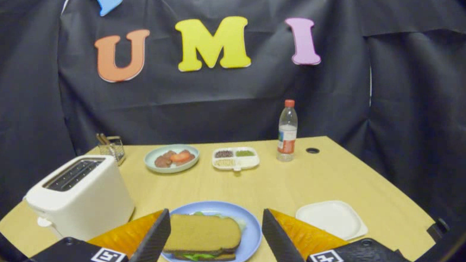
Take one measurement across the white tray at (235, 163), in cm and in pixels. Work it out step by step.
Actual span ~ 16.4 cm
Edge pixels: (211, 159), (259, 159)
Span in pixels = 259 - 211 = 48 px
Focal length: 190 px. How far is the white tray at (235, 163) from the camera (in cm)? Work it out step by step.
Depth = focal length * actual span / span in pixels = 190 * 16.4 / 48 = 64.9 cm
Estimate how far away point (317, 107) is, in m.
0.946
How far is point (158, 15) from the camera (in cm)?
76.4
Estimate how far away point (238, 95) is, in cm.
92.0
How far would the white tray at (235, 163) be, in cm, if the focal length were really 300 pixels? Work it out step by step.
Depth = focal length * actual span / span in pixels = 300 * 16.4 / 48 = 102.5 cm
